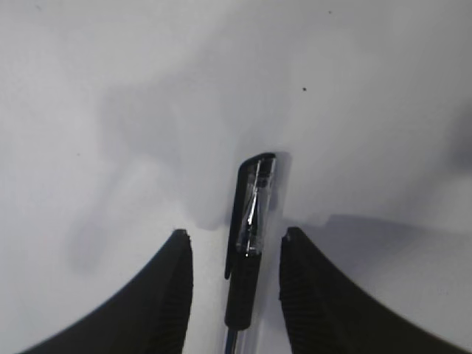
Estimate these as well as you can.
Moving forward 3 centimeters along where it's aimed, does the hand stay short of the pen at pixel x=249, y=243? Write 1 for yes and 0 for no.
0
